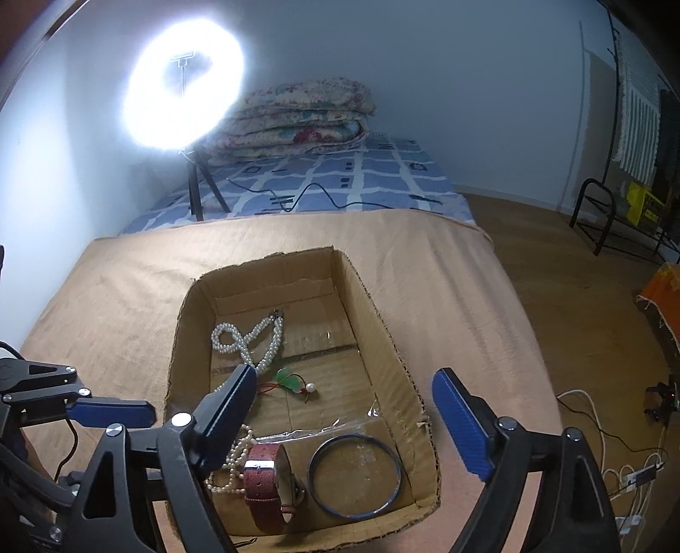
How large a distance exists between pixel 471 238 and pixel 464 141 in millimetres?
1241

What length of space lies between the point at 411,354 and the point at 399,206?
0.374 metres

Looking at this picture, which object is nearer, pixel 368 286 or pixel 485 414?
pixel 485 414

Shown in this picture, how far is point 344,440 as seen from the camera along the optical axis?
0.613 feet

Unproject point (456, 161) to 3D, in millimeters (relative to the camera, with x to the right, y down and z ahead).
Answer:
(698, -812, 1325)

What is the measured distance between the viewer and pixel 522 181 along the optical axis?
1.302 metres

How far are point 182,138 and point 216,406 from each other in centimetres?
57.8

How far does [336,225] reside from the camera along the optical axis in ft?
1.465

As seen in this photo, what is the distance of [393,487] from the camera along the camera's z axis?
0.156 meters

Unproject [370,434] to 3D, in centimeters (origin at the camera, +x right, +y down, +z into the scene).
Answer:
(2.4, 11.1, 18.9)

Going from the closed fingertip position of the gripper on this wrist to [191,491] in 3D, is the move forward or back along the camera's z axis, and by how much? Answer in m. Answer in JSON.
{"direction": "back", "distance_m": 0.086}

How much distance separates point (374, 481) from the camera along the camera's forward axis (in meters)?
0.161

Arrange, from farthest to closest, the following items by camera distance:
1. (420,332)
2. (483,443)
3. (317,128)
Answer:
1. (317,128)
2. (420,332)
3. (483,443)

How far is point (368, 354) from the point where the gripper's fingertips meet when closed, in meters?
0.105

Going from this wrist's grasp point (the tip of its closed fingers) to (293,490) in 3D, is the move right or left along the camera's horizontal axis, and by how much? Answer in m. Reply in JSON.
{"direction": "left", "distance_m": 0.036}

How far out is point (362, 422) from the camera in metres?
0.199

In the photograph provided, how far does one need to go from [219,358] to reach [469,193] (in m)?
1.668

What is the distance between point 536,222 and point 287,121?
4.694 feet

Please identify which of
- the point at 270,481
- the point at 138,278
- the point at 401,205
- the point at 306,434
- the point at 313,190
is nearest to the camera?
the point at 270,481

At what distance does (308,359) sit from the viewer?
9.80 inches

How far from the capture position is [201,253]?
41.3 centimetres

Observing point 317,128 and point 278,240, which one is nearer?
point 278,240

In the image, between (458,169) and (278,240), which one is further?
(458,169)

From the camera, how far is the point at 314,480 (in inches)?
6.45

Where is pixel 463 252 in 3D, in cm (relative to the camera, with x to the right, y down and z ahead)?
(19.5, -7.0, 38.3)

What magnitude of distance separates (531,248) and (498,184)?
63.7 cm

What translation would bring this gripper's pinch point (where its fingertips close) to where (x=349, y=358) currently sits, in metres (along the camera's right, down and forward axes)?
(0.007, 0.024, 0.120)
